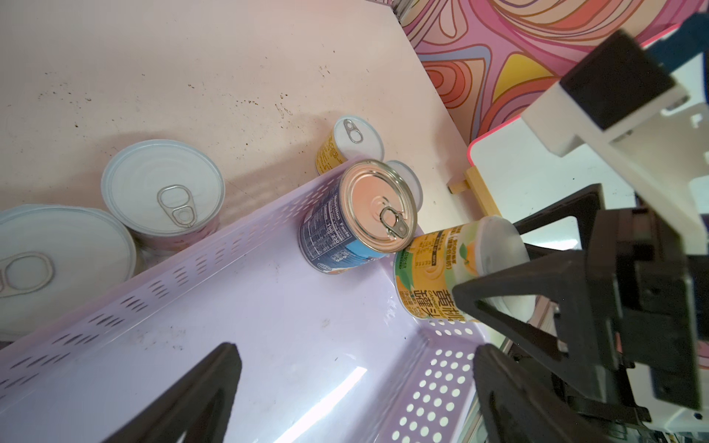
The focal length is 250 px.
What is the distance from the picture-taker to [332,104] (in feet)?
1.299

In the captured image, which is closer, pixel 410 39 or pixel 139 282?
pixel 139 282

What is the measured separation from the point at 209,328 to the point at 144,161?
13.9 centimetres

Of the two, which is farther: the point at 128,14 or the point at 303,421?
the point at 128,14

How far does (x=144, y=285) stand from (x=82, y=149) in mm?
161

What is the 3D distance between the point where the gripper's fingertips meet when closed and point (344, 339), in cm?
20.1

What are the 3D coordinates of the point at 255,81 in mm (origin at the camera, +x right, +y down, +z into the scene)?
(-135, -172, 334)

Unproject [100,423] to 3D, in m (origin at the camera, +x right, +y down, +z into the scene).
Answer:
(-0.177, 0.134, 0.171)

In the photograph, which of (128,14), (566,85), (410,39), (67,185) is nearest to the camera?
(566,85)

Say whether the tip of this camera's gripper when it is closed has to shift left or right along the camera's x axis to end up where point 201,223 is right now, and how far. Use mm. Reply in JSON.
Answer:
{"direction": "left", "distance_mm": 119}

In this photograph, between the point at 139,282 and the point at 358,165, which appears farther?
the point at 358,165

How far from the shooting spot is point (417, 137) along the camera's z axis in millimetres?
486

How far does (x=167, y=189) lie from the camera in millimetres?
188

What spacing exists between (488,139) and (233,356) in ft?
1.585

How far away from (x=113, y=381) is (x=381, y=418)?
24.2 centimetres

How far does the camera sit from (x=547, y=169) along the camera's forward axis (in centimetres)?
42.0

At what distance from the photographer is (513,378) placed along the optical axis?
7.6cm

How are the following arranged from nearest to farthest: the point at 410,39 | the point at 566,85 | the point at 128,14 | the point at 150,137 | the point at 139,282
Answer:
the point at 566,85 → the point at 139,282 → the point at 150,137 → the point at 128,14 → the point at 410,39

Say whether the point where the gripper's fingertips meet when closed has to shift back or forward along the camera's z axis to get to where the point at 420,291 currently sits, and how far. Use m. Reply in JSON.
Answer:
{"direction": "forward", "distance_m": 0.114}

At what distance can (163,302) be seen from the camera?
206 mm

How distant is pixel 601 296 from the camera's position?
0.106 meters

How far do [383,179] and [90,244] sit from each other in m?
0.217

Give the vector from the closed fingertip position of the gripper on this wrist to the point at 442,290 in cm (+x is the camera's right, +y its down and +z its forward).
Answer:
(6.8, 0.3, 9.8)

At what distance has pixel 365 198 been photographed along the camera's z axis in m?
0.220

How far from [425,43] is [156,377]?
0.795 metres

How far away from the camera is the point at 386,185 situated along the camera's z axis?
0.239 meters

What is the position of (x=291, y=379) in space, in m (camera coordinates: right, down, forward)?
(-0.062, 0.147, 0.241)
